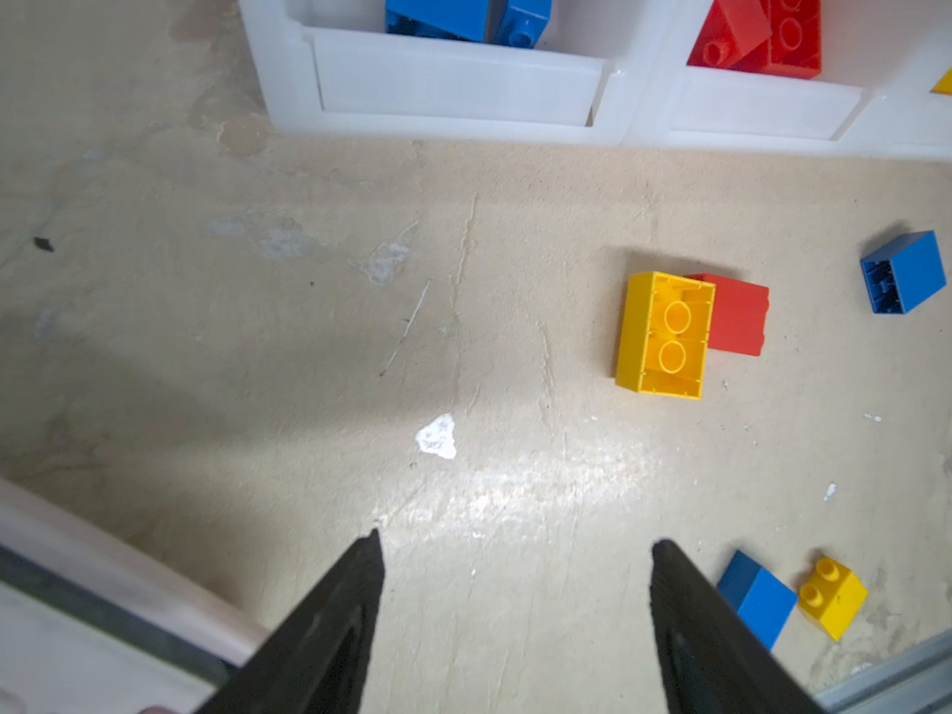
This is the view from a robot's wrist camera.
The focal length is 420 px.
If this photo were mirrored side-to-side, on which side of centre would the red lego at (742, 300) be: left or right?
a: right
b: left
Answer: b
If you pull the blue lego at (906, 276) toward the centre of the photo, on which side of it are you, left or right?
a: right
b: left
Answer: b
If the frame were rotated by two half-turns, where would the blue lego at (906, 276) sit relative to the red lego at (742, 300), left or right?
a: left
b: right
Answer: b
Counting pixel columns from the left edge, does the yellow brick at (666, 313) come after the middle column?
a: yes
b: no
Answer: a
